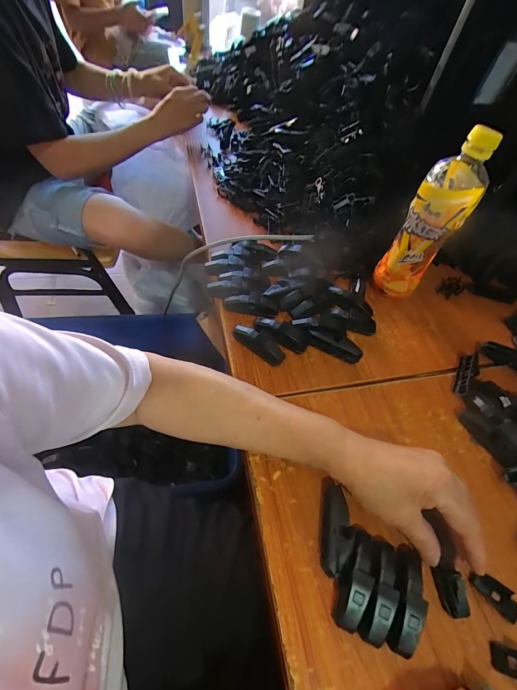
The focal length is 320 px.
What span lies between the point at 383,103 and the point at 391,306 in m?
0.406

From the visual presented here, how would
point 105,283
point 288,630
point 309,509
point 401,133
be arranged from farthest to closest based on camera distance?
1. point 105,283
2. point 401,133
3. point 309,509
4. point 288,630

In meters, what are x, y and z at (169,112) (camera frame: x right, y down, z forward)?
(-0.193, -0.500, 0.693)

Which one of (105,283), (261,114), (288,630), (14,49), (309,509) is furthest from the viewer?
(105,283)

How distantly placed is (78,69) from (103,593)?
38.75 inches

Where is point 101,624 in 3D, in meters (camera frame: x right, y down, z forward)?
(-0.124, 0.222, 0.255)

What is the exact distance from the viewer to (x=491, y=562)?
30.6 centimetres

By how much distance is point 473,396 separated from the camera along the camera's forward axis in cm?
39.6

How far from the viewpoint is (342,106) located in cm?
62.0

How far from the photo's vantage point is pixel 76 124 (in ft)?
2.821

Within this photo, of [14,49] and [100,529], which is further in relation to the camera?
[14,49]

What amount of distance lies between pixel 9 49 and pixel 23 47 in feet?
0.078

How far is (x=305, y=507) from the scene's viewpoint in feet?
1.026

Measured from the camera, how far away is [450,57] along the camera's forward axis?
0.515 meters

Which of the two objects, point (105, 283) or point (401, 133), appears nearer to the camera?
point (401, 133)

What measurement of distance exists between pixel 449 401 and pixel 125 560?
41.2 cm

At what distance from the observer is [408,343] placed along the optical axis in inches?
17.88

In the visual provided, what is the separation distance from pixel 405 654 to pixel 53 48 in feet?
3.301

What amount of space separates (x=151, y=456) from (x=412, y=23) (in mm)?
1050

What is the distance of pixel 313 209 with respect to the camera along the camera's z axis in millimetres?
547

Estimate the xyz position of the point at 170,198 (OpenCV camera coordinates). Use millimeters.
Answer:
(-231, -383, 841)

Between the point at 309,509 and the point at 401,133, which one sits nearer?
the point at 309,509

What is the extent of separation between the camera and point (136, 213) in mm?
571
